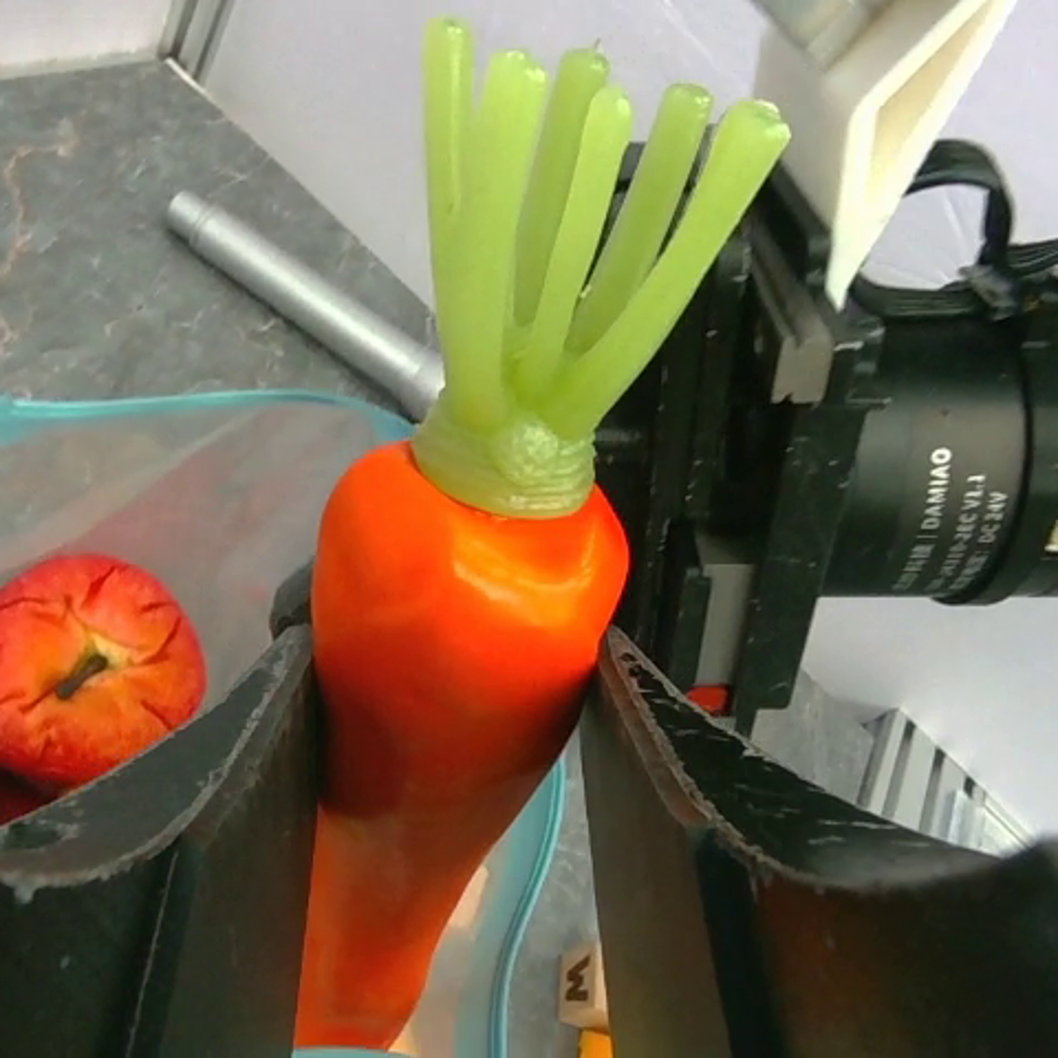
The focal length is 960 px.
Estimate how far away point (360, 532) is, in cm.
11.7
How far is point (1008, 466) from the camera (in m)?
0.152
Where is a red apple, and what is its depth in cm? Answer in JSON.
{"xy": [80, 655], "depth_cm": 25.5}
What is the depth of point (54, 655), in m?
0.253
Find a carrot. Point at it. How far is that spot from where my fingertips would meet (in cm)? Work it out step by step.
Where the fingertips would meet: at (457, 651), depth ≈ 14.9 cm
Carrot: at (470, 567), depth ≈ 11.3 cm
Ahead = object depth - fingertip depth = 11.3 - 14.9 = -3.6 cm
Right of the fingertips ≈ 0.2 cm
Down from the fingertips ≈ -1.4 cm
Total distance = sqrt(ahead^2 + right^2 + down^2) = sqrt((-3.6)^2 + 0.2^2 + (-1.4)^2) = 3.9 cm
